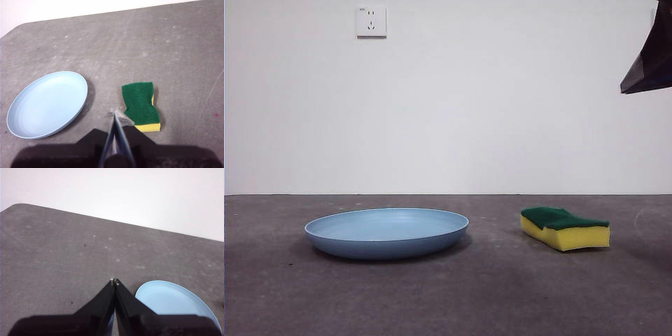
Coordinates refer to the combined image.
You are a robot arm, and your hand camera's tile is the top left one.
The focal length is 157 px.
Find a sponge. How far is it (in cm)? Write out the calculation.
Position in the image: (140, 105)
Endpoints: (135, 82), (145, 131)
Apparent span = sqrt((145 - 135)**2 + (131 - 82)**2) = 50 px
Physical span ~ 10.3 cm
Depth = focal length * physical span / apparent span = 157 * 10.3 / 50 = 32.3 cm
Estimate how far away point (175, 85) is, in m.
0.357
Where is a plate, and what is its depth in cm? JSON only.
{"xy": [47, 103], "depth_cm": 40.6}
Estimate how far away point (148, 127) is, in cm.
28.7
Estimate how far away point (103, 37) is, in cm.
58.8
